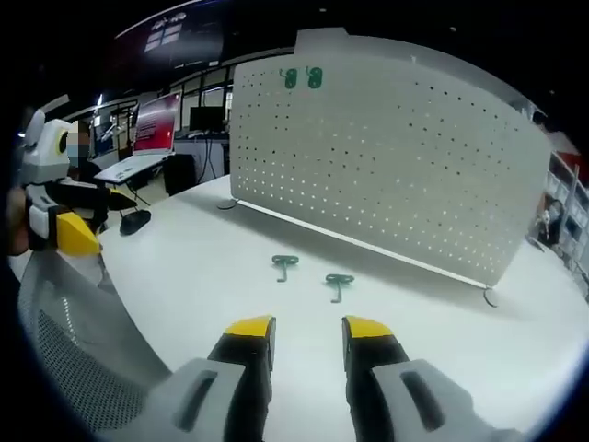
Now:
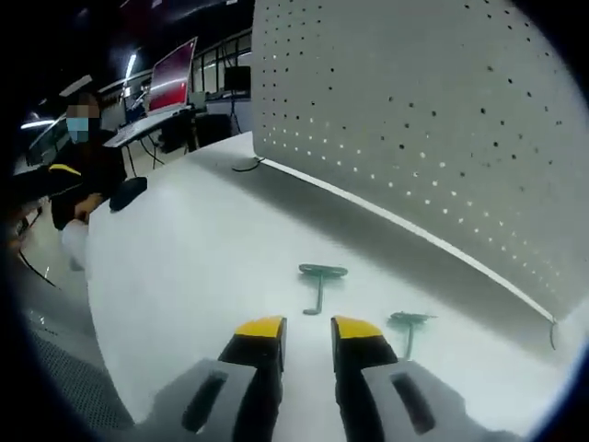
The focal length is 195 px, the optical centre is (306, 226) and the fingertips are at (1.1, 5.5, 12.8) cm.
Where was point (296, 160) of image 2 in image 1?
[266, 202]
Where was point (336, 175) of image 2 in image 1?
[299, 212]
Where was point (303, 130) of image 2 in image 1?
[270, 181]
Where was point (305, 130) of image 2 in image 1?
[271, 181]
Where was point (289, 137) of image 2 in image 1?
[258, 185]
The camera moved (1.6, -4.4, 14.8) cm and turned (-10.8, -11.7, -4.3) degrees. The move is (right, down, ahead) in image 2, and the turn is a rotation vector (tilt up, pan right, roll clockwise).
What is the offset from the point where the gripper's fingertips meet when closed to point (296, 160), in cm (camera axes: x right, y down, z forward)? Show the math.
Same point in image 1: (266, 202)
Lens distortion: too large to triangulate
Estimated depth ≈ 30.5 cm
Right of the camera ≈ -1.5 cm
Down from the camera ≈ -10.7 cm
From the fingertips = (right, down, depth) - fingertips = (-1.5, -10.7, 30.5) - (1.1, 5.5, 12.8) = (-2.6, -16.2, 17.7) cm
Would the fingertips close on that exact spot? no
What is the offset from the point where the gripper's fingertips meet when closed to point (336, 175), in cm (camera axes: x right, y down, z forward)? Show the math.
Same point in image 1: (299, 212)
Lens distortion: small
Corrected for the turn = (299, 212) rotated by (10.8, 11.7, 4.3) degrees = (342, 175)
Parallax in x = 342 - 336 = 6 px, too small to triangulate
Estimated depth ≈ 27.3 cm
Right of the camera ≈ 4.4 cm
Down from the camera ≈ -7.3 cm
From the fingertips = (right, down, depth) - fingertips = (4.4, -7.3, 27.3) - (1.1, 5.5, 12.8) = (3.3, -12.8, 14.5) cm
Would the fingertips close on that exact spot? no
